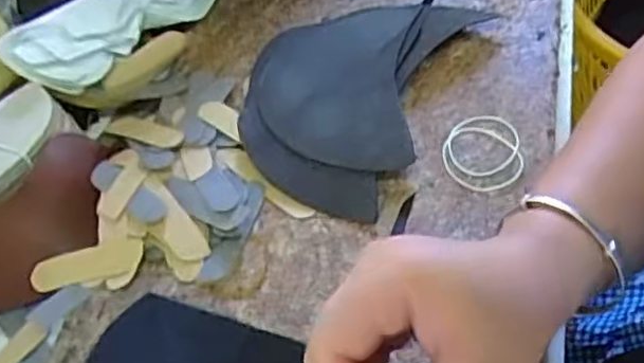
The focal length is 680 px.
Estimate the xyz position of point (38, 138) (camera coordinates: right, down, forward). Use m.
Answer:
(-0.192, -0.027, 0.508)

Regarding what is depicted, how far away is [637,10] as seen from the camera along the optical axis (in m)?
1.195

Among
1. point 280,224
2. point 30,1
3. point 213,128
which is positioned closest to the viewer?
point 280,224

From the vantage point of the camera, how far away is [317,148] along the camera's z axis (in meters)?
0.464

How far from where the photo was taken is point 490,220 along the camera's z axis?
41.8 centimetres

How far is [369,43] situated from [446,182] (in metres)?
0.137

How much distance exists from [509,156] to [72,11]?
0.332 metres

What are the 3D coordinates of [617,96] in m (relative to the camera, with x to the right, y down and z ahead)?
(0.152, -0.044, 0.337)

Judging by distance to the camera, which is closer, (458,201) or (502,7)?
(458,201)

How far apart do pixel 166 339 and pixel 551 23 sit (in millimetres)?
353

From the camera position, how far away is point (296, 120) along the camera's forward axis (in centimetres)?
48.1

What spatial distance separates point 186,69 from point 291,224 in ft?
0.600

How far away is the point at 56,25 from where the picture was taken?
53.5 centimetres

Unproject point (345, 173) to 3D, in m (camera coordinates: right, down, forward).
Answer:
(0.017, -0.005, 0.452)

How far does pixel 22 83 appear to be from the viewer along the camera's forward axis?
538mm

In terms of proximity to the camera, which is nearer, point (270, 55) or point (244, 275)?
point (244, 275)

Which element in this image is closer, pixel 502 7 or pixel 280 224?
pixel 280 224

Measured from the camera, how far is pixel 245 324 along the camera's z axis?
41.1cm

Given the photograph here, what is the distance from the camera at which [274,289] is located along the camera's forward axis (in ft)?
1.388

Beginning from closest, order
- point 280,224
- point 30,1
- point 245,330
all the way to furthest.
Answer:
point 245,330, point 280,224, point 30,1

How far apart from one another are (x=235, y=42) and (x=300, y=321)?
0.853 ft

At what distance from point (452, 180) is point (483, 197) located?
0.025 meters

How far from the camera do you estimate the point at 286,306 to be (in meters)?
0.413
